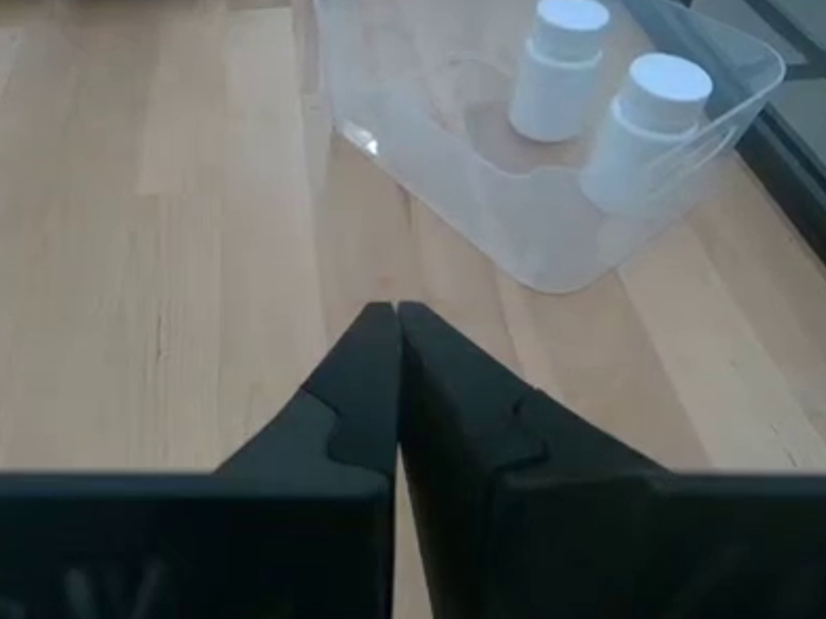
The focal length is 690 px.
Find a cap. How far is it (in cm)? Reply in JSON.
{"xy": [573, 15], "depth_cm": 34.4}
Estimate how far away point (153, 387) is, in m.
0.291
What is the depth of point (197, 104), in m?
0.430
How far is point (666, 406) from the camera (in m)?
0.279
